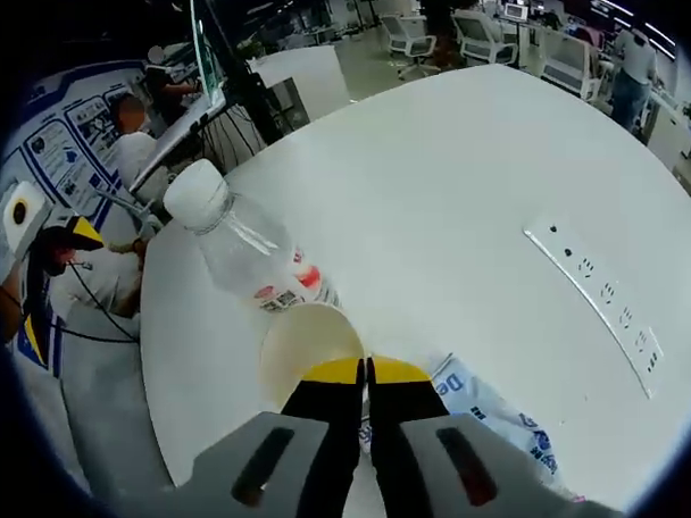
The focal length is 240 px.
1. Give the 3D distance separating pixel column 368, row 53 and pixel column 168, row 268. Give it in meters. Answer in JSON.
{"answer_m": 4.865}
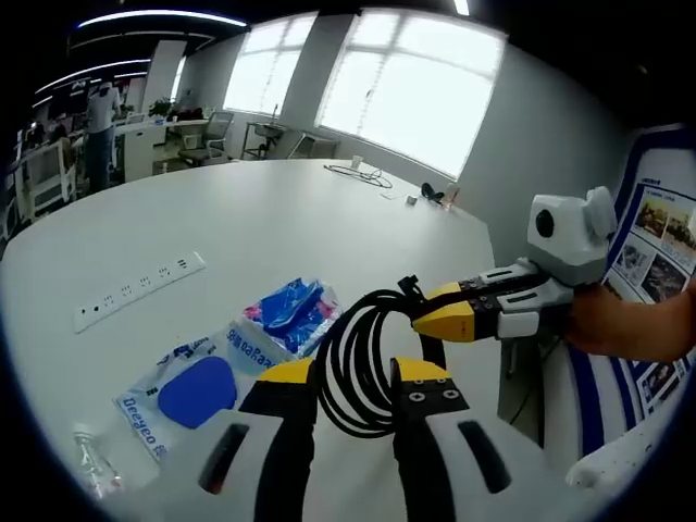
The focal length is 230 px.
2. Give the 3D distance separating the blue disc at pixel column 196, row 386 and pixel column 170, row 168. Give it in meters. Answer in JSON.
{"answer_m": 3.626}
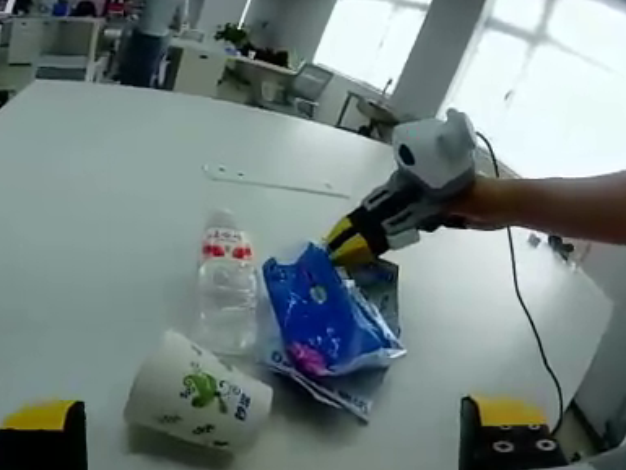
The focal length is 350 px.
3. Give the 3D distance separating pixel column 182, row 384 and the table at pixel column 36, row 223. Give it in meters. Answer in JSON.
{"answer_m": 0.280}
